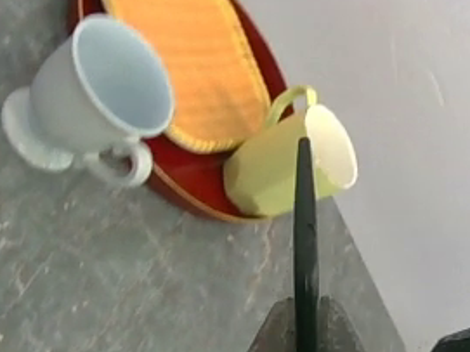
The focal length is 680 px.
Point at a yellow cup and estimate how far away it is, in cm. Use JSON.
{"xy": [259, 172], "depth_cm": 62.9}
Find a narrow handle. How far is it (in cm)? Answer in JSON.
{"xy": [124, 179], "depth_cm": 46.1}
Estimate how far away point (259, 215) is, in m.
0.667
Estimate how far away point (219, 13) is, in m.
0.724
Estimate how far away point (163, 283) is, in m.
0.554
